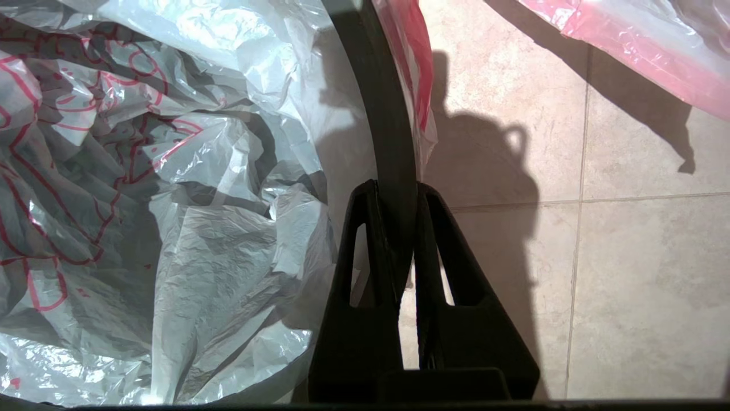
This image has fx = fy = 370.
Where along the depth axis is the surface at (695, 42), counting from the camera (inches)? -> 8.9
Could you check if the surface at (624, 199) is closer to the camera than 6.1 inches? (yes/no) -> No
What's the camera depth reading for the surface at (153, 173) (inches)? -> 10.3
The surface at (49, 138) nearer to the lens than the surface at (119, 180)? (yes/no) -> Yes
How far is the surface at (418, 232) from where the picture was taken (inches)? -> 4.2
